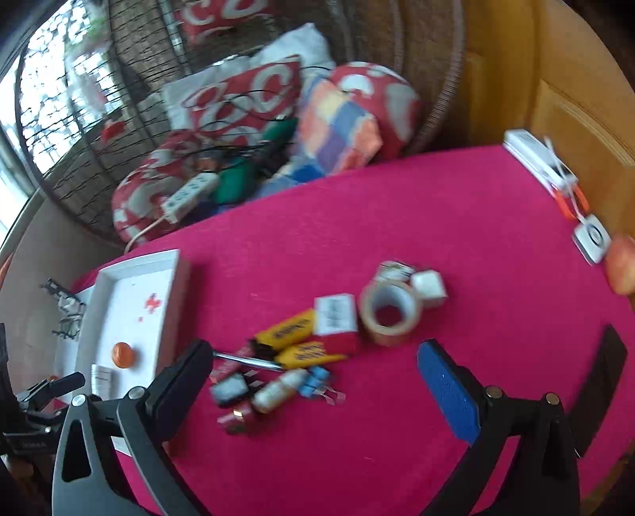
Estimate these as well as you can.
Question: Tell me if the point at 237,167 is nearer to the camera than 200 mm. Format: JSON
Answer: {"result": false}

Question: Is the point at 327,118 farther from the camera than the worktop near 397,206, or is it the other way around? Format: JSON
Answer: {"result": "point at 327,118"}

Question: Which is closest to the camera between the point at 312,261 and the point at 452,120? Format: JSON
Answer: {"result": "point at 312,261"}

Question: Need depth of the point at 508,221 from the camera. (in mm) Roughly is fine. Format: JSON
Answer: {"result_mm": 248}

